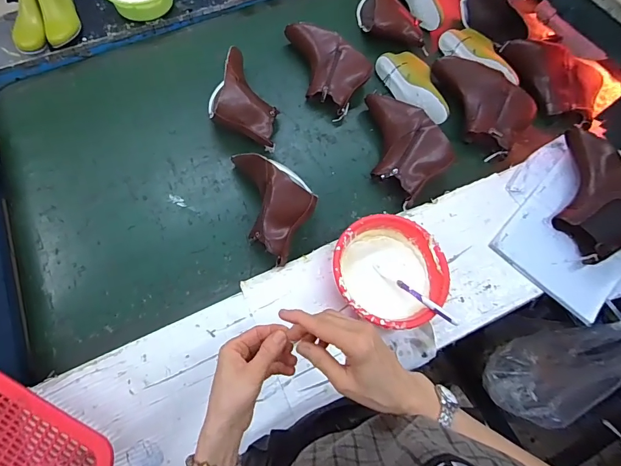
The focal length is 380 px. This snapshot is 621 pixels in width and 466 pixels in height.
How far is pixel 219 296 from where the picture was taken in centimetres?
71.2

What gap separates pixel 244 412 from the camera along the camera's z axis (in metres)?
0.436

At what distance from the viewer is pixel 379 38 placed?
0.979 m

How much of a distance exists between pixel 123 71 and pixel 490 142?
0.914m

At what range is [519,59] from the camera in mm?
950

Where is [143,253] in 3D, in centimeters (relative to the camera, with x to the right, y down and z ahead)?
(-33.9, 4.0, 72.5)

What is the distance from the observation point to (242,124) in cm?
78.9

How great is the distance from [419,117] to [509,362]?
0.583 m

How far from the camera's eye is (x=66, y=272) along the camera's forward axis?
0.697 metres

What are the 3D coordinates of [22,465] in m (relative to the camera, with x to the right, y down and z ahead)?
(-0.435, 0.348, 0.551)

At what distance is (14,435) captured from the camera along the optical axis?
559 mm

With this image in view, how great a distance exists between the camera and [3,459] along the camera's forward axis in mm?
548

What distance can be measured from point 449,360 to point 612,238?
31.84 inches

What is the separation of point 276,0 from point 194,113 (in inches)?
18.66

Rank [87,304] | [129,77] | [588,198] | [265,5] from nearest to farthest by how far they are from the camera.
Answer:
[87,304]
[588,198]
[129,77]
[265,5]

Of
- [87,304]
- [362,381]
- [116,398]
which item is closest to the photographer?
[362,381]

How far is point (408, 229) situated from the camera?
710 mm

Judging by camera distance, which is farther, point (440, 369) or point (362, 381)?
point (440, 369)

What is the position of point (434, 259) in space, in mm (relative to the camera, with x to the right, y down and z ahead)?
(210, 42, 700)

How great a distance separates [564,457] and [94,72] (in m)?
1.855

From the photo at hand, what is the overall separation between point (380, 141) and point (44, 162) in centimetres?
77.2

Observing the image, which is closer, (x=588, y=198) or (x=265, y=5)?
(x=588, y=198)

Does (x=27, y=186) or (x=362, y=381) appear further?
(x=27, y=186)
